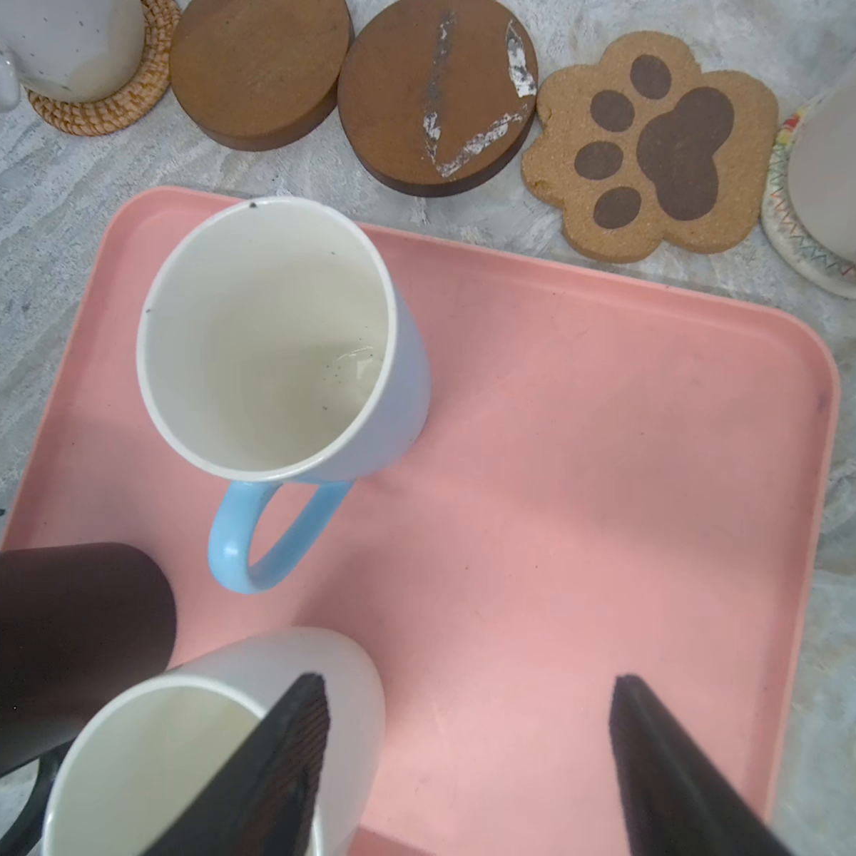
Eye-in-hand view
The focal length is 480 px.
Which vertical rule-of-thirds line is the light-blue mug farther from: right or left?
right
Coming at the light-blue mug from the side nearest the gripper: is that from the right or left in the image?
right
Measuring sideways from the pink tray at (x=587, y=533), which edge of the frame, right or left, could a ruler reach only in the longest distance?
left
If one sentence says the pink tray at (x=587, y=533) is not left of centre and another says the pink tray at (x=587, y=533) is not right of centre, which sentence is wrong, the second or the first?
the second
